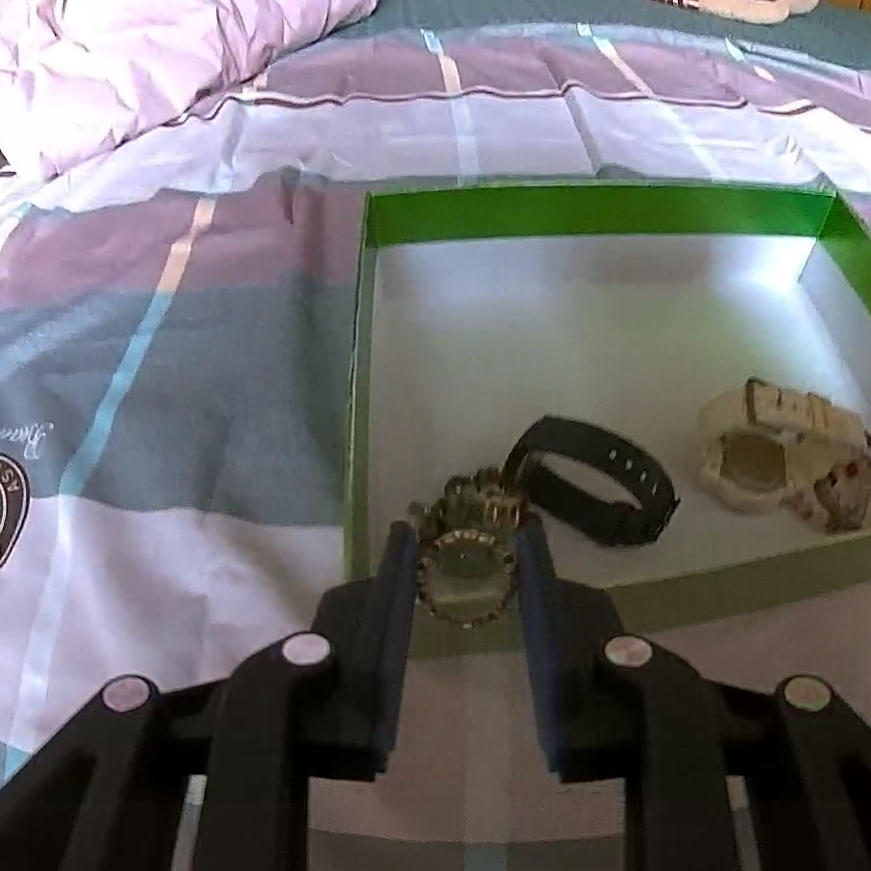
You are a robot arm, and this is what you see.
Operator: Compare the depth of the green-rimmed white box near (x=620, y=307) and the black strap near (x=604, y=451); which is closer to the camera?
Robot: The black strap
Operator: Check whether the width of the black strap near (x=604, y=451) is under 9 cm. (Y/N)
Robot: Y
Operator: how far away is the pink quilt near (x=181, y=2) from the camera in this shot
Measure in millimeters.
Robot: 460 mm
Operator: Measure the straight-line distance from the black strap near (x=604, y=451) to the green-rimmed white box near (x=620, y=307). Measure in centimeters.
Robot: 14.3 cm
